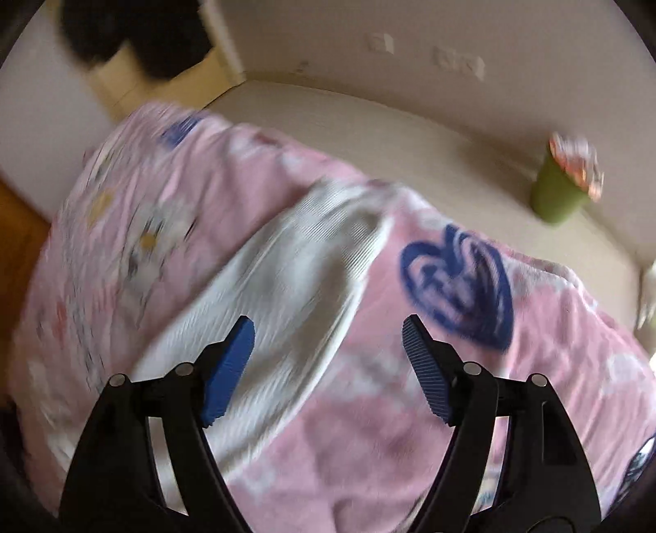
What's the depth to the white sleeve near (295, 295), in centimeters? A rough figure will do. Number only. 21
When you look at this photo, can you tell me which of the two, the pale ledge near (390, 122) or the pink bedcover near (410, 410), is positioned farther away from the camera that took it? pale ledge
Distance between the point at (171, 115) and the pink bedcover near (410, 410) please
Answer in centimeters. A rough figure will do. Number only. 75
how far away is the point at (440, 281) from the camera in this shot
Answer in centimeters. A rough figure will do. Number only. 20
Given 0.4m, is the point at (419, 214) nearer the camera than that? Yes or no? yes
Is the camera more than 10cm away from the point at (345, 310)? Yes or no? yes
